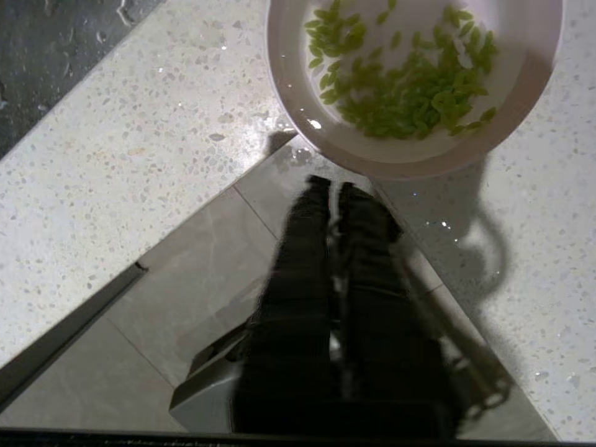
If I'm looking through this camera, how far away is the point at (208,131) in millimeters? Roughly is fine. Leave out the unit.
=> 233
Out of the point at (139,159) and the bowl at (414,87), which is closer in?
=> bowl at (414,87)
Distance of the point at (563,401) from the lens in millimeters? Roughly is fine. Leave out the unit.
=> 259
